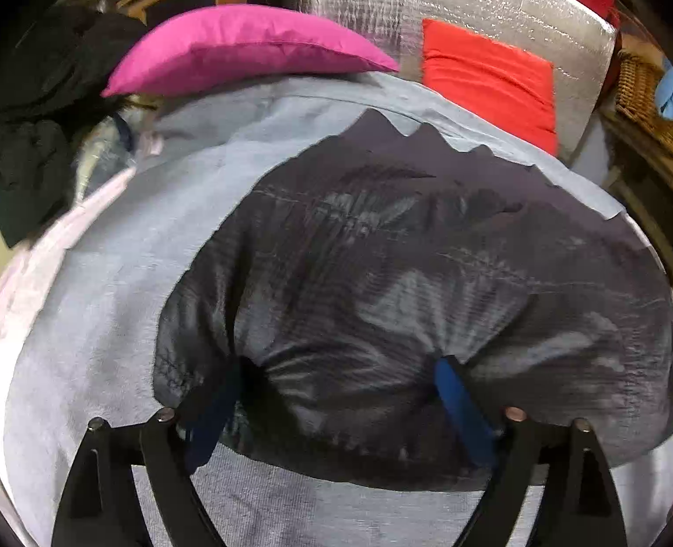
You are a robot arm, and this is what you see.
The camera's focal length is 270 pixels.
From the lens, the surface at (266, 425) is about 4.0 inches away.
In this image, the depth of the surface at (434, 380) is roughly 4.3 inches.
From the lens, the surface at (183, 270) is about 7.1 inches away.
From the surface at (447, 357) to the surface at (183, 270) it is 7.2 inches.
The camera sees the surface at (447, 357) at a depth of 4.0 inches.
